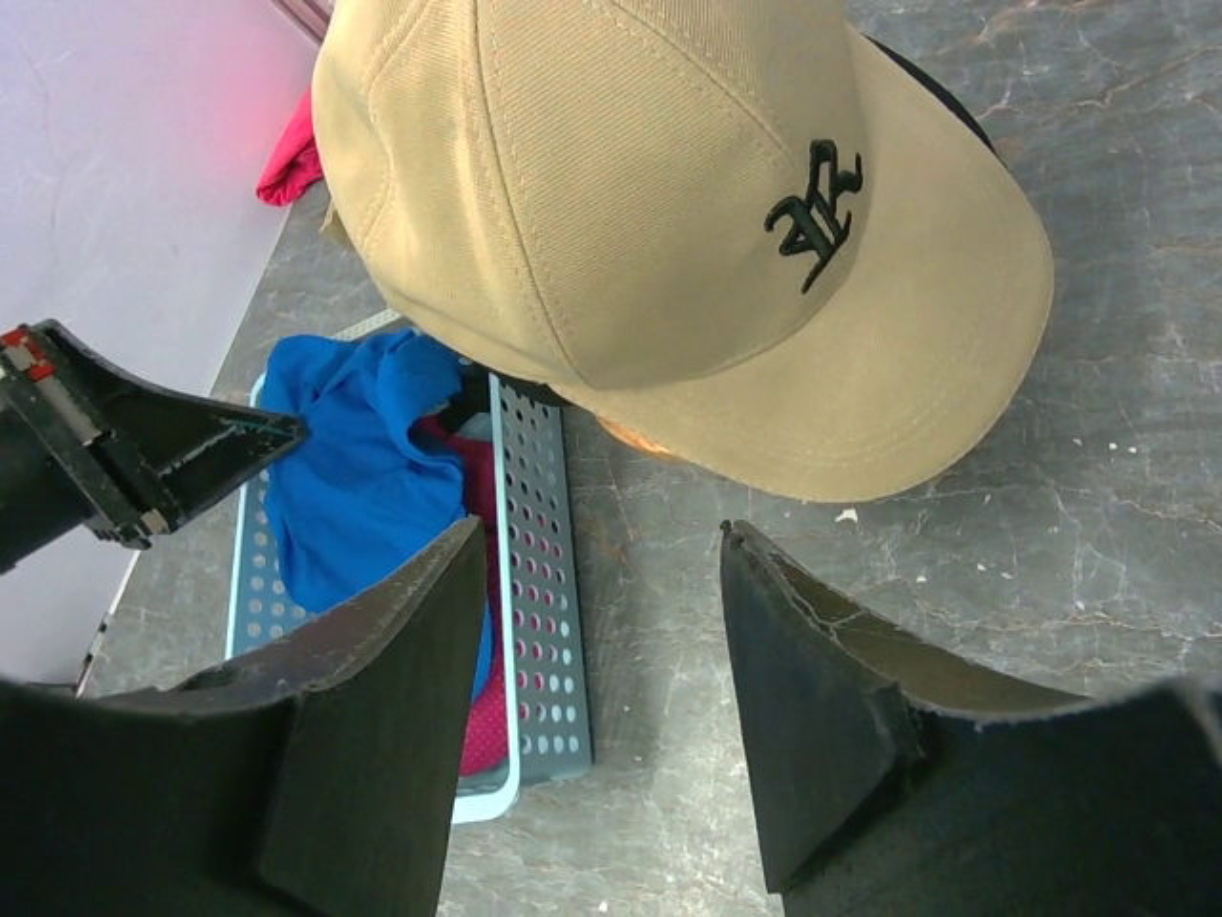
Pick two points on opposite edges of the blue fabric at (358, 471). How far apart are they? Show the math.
True size ≈ 10.0 cm
Opposite edges: (270, 476), (460, 466)
Size in pixels = √((460 − 270)² + (476 − 466)²) = 190 px
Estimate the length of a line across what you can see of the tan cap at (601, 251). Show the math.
True size ≈ 24.7 cm
Opposite edges: (358, 251), (1049, 251)
Size in pixels = 1049 − 358 = 691 px
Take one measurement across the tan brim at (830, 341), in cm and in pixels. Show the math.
True size ≈ 15.6 cm
Opposite edges: (723, 473), (987, 149)
Size in pixels = √((987 − 723)² + (473 − 149)²) = 418 px
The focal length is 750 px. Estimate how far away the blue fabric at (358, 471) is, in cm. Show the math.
Distance = focal length × true size / size in pixels = 750 × 10.0 / 190 = 39.5 cm
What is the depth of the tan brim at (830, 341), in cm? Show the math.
Distance = focal length × true size / size in pixels = 750 × 15.6 / 418 = 28.0 cm
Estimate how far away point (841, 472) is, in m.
0.28
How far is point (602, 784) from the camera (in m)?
0.39
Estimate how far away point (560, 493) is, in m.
0.45
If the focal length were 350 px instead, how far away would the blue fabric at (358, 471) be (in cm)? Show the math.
Distance = focal length × true size / size in pixels = 350 × 10.0 / 190 = 18.4 cm
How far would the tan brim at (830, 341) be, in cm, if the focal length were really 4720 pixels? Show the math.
Distance = focal length × true size / size in pixels = 4720 × 15.6 / 418 = 176.2 cm
